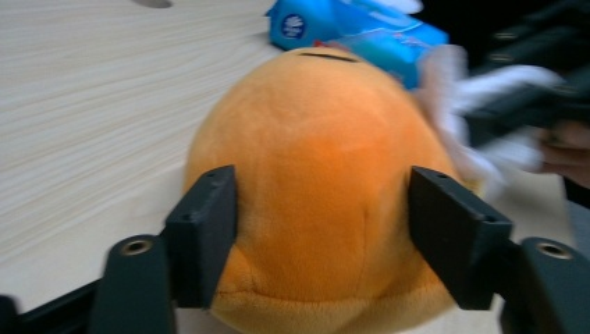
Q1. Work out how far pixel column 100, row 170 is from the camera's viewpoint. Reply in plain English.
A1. It's about 7.0 inches away.

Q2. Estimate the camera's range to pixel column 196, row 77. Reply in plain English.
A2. Roughly 11.0 inches from the viewpoint.

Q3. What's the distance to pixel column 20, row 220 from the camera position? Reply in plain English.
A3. 5.7 inches or so.

